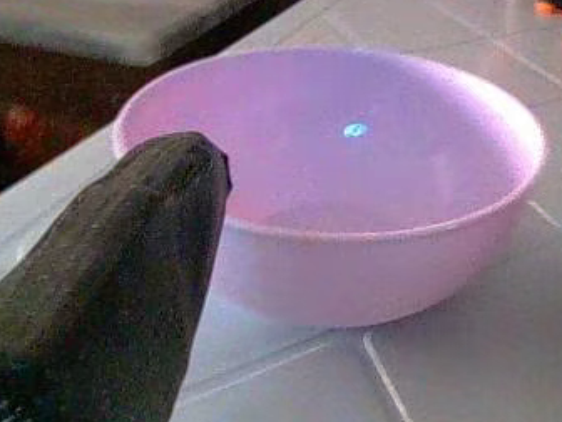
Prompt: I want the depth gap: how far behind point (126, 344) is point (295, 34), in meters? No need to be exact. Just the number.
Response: 0.41

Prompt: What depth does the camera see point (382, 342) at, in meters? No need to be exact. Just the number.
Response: 0.23

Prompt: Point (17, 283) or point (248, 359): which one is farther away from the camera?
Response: point (248, 359)

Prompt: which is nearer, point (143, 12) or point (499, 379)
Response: point (499, 379)

